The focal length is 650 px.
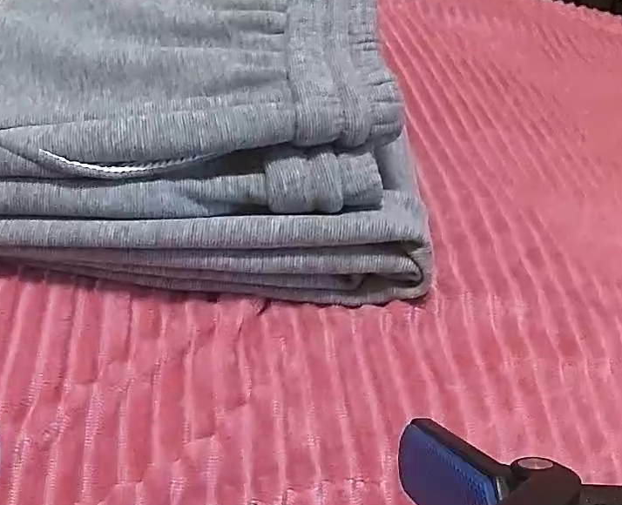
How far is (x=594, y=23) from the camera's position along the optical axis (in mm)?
589

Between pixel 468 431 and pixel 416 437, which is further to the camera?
pixel 468 431

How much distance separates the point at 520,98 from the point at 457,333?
24.2 cm

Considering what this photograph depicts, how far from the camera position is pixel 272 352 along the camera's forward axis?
260 mm

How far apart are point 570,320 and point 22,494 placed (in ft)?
0.795

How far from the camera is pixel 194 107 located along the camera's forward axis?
267 millimetres

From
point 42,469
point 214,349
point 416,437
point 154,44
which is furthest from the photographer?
point 154,44

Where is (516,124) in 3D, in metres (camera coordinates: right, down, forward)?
(0.138, -0.085, 0.416)

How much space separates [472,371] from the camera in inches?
10.20

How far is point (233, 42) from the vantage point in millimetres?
323

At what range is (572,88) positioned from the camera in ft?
1.560

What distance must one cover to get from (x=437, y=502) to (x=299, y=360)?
0.145m

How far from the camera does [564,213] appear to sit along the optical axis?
1.157 ft

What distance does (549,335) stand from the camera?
0.279m

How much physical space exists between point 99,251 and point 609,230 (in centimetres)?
27.5

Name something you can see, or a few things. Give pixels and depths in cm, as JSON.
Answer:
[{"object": "grey fleece pants", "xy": [93, 133], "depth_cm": 25.1}]

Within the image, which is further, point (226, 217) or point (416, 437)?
point (226, 217)

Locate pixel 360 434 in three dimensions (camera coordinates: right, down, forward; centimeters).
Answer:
(1.9, 6.7, 23.7)
